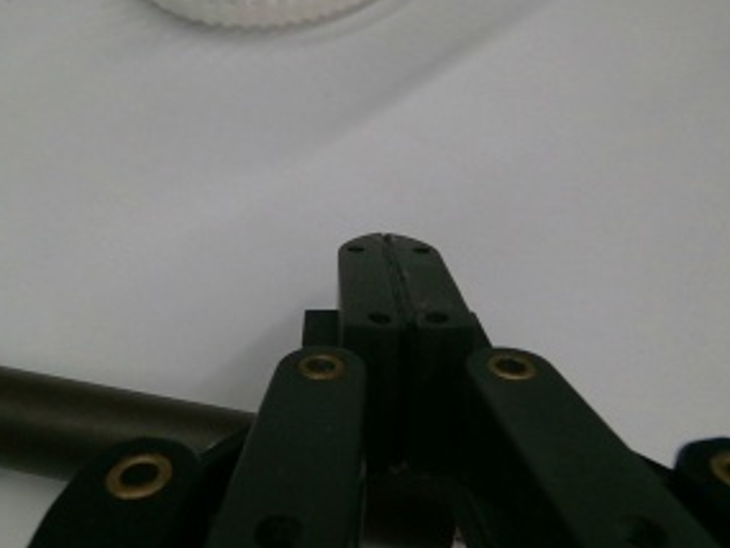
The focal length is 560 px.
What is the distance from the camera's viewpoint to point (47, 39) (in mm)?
195

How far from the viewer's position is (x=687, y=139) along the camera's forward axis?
7.37 inches

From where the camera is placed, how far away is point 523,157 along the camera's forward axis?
0.177m

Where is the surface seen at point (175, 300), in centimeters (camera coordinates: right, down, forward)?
(-4.7, 0.7, 13.7)

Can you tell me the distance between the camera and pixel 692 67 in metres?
0.212

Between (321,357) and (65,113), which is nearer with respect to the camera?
(321,357)

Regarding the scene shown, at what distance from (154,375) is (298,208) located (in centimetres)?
6.0

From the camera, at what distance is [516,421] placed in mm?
63

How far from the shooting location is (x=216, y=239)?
14.8 centimetres

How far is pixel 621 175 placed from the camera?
17.5 centimetres

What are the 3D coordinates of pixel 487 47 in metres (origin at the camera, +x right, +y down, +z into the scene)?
(0.046, -0.085, 0.210)

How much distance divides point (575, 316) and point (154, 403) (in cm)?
10.3

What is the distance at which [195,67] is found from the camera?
0.191 metres

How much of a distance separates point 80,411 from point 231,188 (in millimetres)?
78

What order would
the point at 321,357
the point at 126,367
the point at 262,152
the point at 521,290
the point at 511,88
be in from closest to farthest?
the point at 321,357, the point at 126,367, the point at 521,290, the point at 262,152, the point at 511,88

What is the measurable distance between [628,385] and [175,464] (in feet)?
0.367

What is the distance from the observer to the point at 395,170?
169mm

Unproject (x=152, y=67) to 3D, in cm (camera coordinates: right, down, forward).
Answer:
(-7.3, -7.1, 18.9)

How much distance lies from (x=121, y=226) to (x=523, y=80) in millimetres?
144

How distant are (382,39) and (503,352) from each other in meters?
0.164

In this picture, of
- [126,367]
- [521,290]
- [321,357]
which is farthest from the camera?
[521,290]

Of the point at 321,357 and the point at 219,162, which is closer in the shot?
the point at 321,357

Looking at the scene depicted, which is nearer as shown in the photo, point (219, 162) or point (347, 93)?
point (219, 162)
